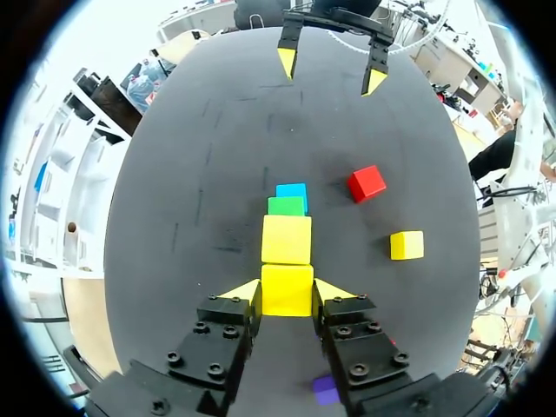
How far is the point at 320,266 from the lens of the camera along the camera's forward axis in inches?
7.62

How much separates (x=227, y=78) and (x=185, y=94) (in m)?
0.09

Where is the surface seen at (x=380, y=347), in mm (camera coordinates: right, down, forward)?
(36, 51, 48)

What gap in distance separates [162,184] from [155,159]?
0.06 meters

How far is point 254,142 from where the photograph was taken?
23.3 centimetres

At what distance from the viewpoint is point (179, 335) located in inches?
6.87

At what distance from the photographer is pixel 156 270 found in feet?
0.65

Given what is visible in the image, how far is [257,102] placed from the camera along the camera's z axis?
25.3cm

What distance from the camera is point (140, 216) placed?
21.6 cm

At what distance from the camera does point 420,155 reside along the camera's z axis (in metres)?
0.22

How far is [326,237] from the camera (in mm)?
201

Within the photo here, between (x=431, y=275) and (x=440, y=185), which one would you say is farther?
(x=440, y=185)

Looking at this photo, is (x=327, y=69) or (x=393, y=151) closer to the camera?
(x=393, y=151)

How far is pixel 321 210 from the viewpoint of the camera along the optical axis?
0.21m

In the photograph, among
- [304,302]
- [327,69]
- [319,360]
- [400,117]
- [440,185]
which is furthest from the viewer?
[327,69]

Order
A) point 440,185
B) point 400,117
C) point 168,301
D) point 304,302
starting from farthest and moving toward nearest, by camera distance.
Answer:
1. point 400,117
2. point 440,185
3. point 168,301
4. point 304,302

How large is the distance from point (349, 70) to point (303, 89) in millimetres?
127

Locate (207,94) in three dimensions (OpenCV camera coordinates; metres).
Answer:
(-0.148, -0.222, 0.268)

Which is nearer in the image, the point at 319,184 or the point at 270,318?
the point at 270,318

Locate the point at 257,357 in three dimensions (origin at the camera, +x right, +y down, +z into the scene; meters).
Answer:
(-0.035, 0.175, 0.168)

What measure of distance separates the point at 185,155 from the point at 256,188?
0.13 m

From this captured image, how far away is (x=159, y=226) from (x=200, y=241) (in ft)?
0.24

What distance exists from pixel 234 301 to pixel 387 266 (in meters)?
0.18
